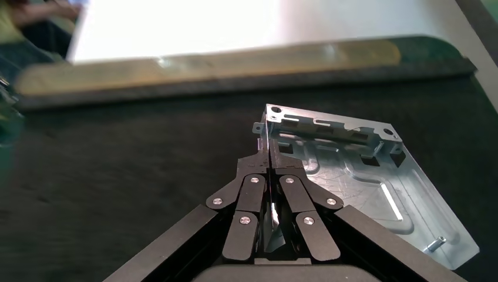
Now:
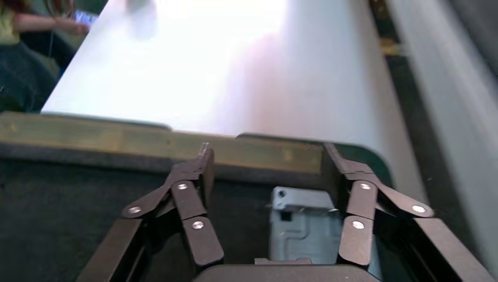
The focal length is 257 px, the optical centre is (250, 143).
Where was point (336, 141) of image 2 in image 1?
[388, 36]
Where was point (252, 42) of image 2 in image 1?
out of view
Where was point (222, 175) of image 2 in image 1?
[278, 85]
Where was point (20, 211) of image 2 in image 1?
[77, 155]
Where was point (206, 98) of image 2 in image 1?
[235, 22]
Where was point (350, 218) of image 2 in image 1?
on the gripper
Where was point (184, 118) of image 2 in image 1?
[217, 45]
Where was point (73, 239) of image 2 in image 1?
[137, 171]
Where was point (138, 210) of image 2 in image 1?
on the gripper
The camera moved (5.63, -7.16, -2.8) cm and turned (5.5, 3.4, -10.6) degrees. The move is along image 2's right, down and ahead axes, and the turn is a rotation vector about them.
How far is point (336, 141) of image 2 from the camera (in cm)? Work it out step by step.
In image 1: (388, 36)
Lens distortion: small
Without the rotation = (388, 36) rotated by (-5.5, -3.4, 10.6) degrees = (379, 90)
Disparity in y = 90 - 141 = -51 px
Pixels from centre = 90 - 143 = -53 px
Depth = (focal length × move down - pixels from centre × move ahead) / disparity = (257 × (-7.16) - (-53) × (-2.8)) / (-51) = (-1840.12 - 148.4) / (-51) = -1988.52 / (-51) = 39.0 cm
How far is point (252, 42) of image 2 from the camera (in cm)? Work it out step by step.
In image 1: out of view, so can't triangulate
Depth ≈ 49.9 cm
